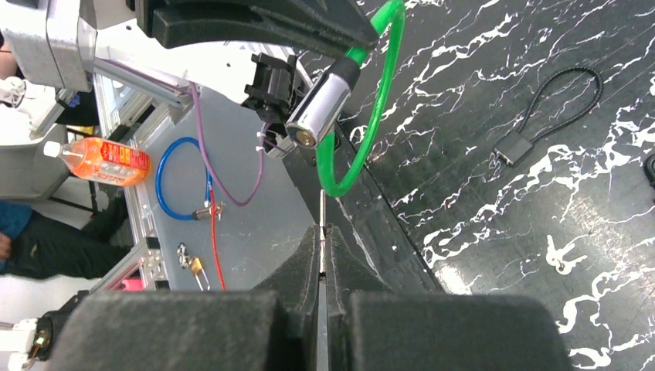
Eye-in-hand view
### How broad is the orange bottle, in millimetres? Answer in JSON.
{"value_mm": 97}

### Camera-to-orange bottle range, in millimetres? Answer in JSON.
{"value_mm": 731}

